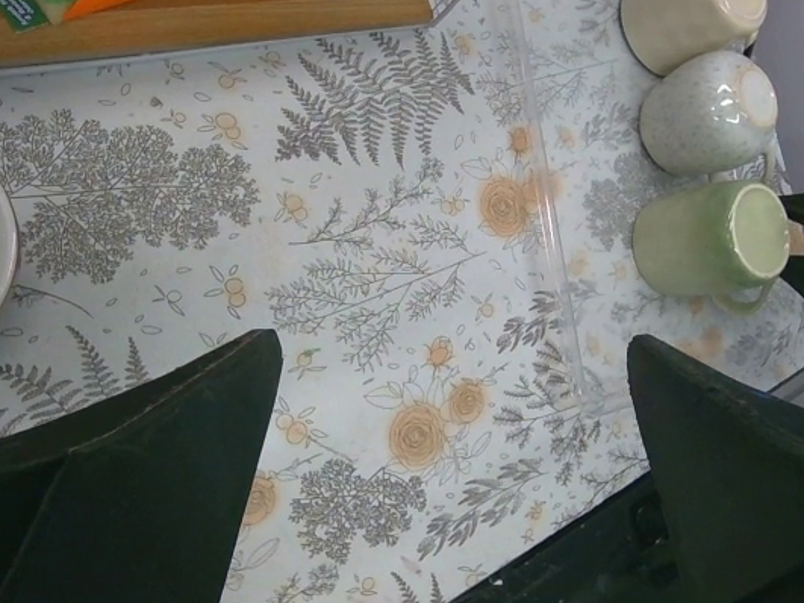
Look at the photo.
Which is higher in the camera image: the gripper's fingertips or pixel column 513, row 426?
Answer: the gripper's fingertips
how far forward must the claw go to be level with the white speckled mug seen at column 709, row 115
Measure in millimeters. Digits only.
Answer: 299
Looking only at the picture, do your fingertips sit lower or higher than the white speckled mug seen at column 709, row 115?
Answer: lower
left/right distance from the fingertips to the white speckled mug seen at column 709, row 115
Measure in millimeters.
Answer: 191 right
